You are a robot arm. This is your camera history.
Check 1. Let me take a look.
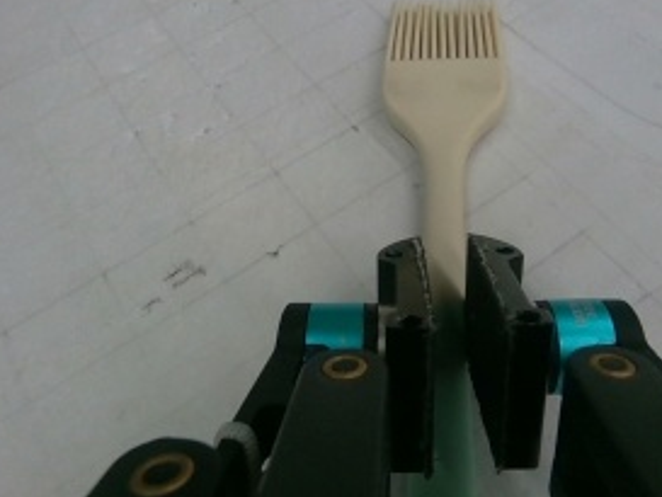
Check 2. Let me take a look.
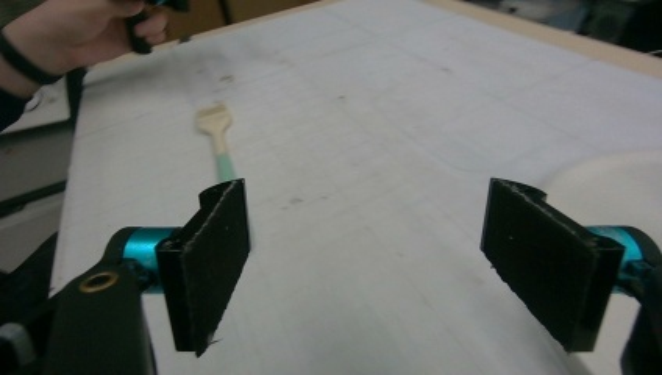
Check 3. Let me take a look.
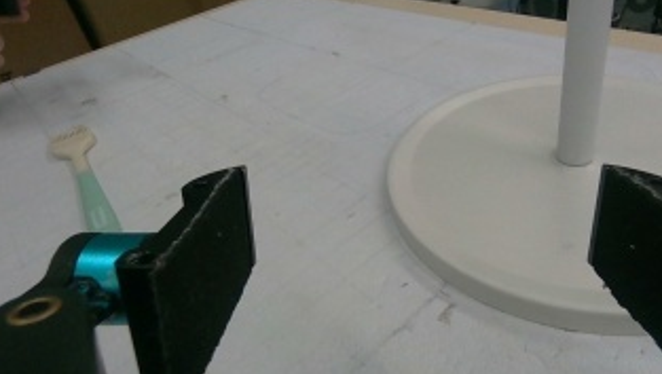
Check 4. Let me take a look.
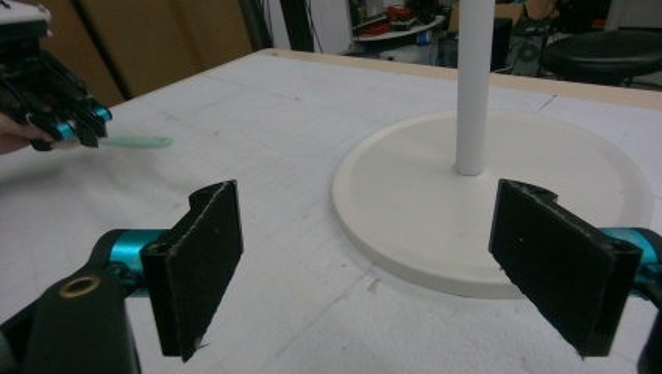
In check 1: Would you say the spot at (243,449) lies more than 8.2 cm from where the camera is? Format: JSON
{"estimate": false}
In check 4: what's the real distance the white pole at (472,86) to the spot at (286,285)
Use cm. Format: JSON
{"estimate_cm": 16.8}
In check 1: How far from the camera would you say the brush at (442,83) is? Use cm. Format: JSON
{"estimate_cm": 12.7}
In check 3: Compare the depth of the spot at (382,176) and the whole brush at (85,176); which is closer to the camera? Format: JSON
{"estimate": "spot at (382,176)"}
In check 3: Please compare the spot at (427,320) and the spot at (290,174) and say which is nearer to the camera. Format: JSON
{"estimate": "spot at (427,320)"}
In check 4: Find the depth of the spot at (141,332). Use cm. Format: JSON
{"estimate_cm": 20.0}
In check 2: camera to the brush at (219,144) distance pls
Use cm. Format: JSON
{"estimate_cm": 30.4}
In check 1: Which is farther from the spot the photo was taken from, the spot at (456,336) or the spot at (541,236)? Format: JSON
{"estimate": "spot at (541,236)"}
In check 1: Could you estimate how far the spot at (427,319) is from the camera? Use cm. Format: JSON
{"estimate_cm": 7.1}
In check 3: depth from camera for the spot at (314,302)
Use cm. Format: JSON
{"estimate_cm": 21.4}
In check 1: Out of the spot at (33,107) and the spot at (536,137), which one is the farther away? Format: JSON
{"estimate": "spot at (33,107)"}
